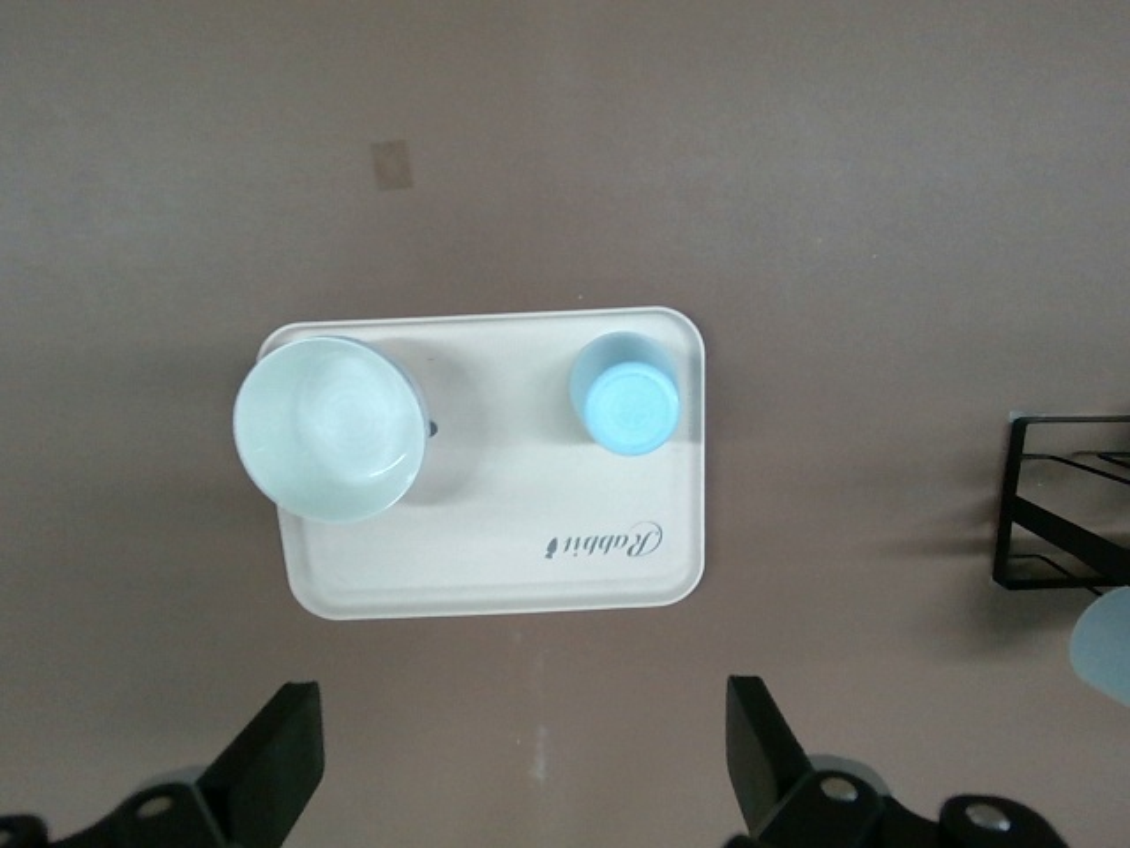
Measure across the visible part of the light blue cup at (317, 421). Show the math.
True span ≈ 12.0 cm
Opposite edges: (248, 375), (411, 483)
Apparent span = √((411 − 248)² + (483 − 375)²) = 196 px
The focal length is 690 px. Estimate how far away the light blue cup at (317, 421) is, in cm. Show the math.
Distance = focal length × true span / apparent span = 690 × 12.0 / 196 = 42.2 cm
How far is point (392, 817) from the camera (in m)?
0.564
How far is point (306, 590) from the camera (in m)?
0.514
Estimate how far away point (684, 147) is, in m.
0.442
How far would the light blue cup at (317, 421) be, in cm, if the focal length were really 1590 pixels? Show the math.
Distance = focal length × true span / apparent span = 1590 × 12.0 / 196 = 97.3 cm
